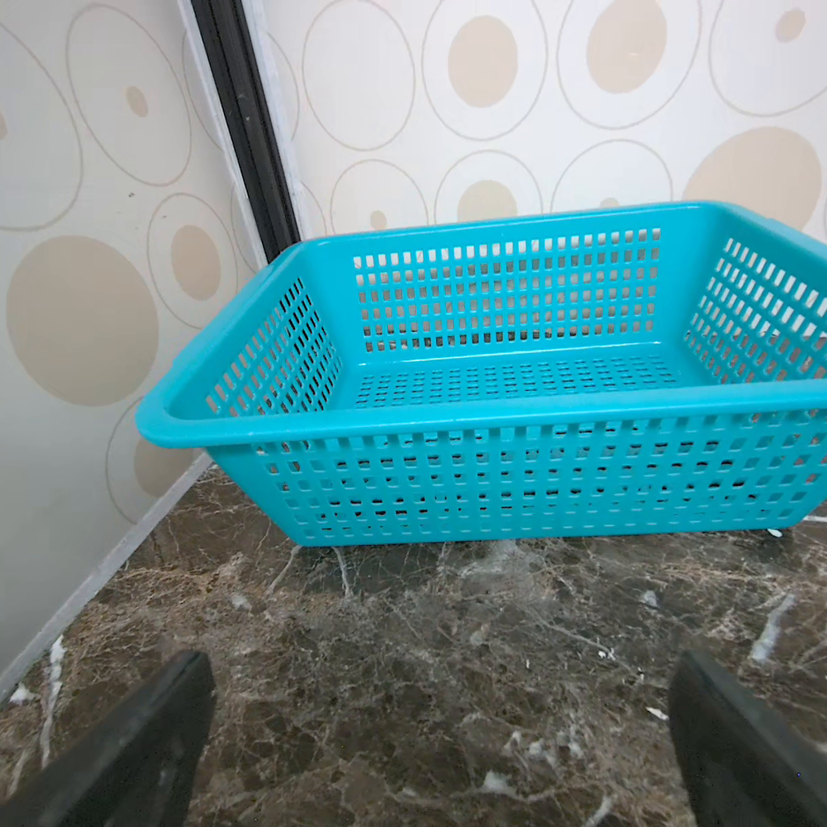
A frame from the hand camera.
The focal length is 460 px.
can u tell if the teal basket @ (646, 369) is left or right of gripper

right

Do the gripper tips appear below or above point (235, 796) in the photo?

above

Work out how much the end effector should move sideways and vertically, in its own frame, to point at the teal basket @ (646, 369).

7 inches to the right, 2 inches down

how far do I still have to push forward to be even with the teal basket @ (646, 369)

11 inches

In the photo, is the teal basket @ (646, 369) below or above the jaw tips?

above

